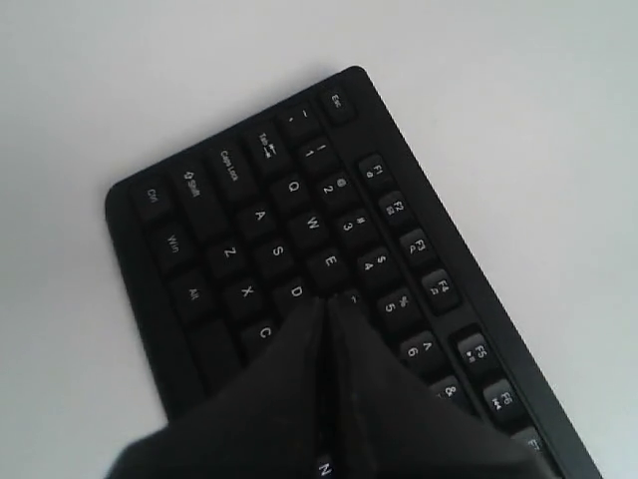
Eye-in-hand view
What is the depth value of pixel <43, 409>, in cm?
22.2 centimeters.
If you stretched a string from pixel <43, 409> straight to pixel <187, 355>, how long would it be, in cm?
7.3 centimeters.
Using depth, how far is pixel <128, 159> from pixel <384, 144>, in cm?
12.6 centimeters.
